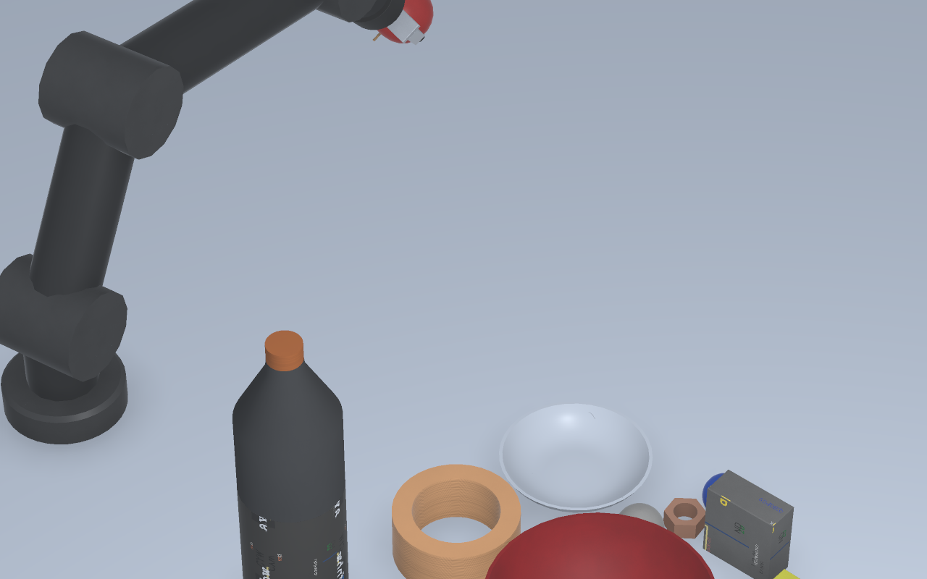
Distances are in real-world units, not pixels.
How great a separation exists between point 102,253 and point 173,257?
25.8 cm

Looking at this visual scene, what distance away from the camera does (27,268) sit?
2.78 m

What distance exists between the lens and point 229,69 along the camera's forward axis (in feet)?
10.59

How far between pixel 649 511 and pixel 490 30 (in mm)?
739

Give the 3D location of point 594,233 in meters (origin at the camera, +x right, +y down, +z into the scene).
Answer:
(0.125, -0.054, 3.039)

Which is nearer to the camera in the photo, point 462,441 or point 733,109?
point 462,441

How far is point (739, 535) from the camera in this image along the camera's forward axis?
2.69 meters

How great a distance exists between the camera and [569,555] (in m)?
2.69

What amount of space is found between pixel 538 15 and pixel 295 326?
529 mm

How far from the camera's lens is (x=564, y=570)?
2.68m

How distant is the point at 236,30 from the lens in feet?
9.21

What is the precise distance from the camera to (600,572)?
8.817 ft

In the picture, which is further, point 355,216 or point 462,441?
point 355,216

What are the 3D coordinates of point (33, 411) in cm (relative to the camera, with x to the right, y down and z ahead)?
(-38.1, 10.8, 280.8)

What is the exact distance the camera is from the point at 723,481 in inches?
105.85

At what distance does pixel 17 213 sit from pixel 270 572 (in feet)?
2.05

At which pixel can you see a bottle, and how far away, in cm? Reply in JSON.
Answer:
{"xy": [290, 470], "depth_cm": 250.3}
